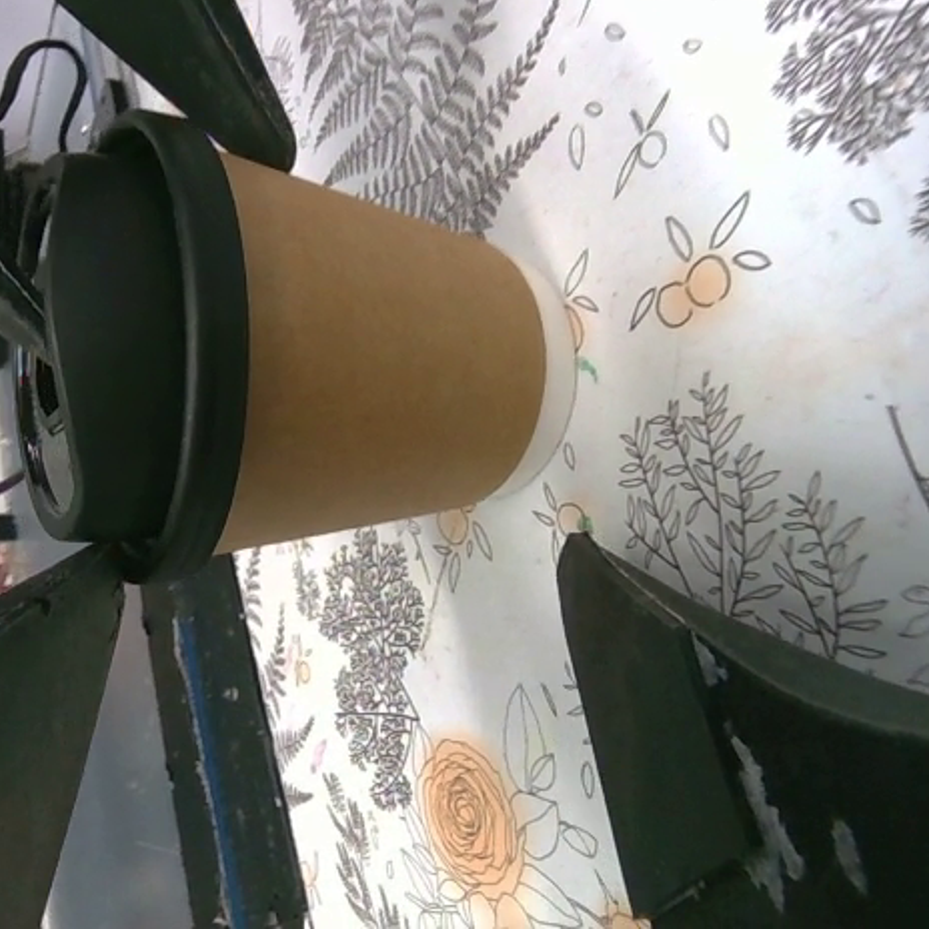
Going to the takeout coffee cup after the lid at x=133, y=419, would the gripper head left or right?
Right
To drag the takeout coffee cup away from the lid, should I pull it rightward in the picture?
Yes
